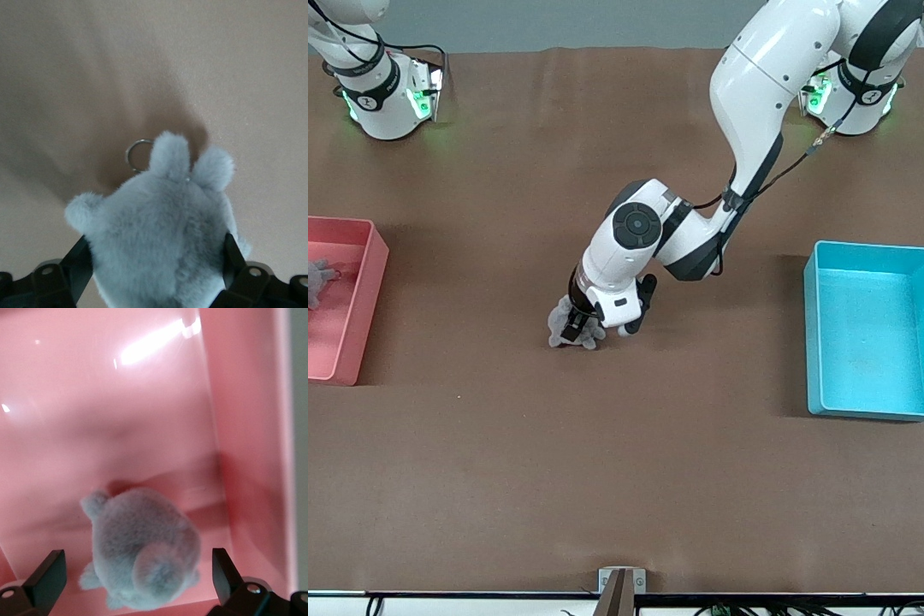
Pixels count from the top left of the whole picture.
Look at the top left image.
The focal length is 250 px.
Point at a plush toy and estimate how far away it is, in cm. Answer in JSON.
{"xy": [158, 224], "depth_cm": 12.8}
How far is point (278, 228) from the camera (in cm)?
20.3
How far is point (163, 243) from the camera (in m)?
0.126
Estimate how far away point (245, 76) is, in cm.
14.5
